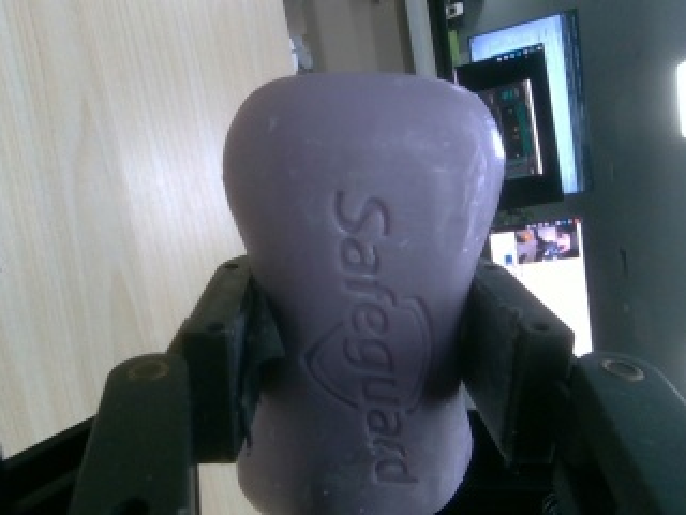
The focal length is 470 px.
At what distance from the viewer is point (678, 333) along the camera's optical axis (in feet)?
11.035

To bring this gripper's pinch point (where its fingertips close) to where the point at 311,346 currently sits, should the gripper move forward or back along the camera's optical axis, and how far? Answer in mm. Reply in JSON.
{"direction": "back", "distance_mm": 35}

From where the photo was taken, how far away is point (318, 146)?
6.7cm

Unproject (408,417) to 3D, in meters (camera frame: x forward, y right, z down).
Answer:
(0.081, 0.011, 0.027)

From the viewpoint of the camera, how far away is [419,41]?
1658mm

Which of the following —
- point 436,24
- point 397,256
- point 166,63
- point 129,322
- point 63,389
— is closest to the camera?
point 397,256

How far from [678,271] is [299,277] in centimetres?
388.4

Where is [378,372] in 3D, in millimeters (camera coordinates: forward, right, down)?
(78, 6, 19)

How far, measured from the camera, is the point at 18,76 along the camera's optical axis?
18.9 centimetres

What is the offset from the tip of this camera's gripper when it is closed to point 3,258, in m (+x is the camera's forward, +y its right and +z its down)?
(0.060, -0.134, -0.006)

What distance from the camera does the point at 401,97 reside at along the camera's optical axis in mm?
68

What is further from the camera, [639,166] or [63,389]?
[639,166]

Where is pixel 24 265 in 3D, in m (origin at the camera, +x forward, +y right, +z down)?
(0.181, -0.130, 0.003)

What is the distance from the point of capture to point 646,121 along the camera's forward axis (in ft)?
10.361

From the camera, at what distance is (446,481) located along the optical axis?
87mm

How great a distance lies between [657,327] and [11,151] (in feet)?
13.321

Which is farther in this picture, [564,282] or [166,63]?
[564,282]

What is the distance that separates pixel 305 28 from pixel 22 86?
1.855 meters

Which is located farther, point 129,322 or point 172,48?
point 172,48

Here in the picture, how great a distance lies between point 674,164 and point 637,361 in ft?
12.159

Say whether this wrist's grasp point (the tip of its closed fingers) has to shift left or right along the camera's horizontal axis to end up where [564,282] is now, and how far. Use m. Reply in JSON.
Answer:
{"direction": "right", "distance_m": 1.409}

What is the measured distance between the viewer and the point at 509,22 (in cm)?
328.9

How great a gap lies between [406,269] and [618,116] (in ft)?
12.536

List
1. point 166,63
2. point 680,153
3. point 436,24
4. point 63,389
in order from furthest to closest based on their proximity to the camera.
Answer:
point 680,153
point 436,24
point 166,63
point 63,389

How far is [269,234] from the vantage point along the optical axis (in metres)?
0.073

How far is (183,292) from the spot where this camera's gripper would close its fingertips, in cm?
19.6
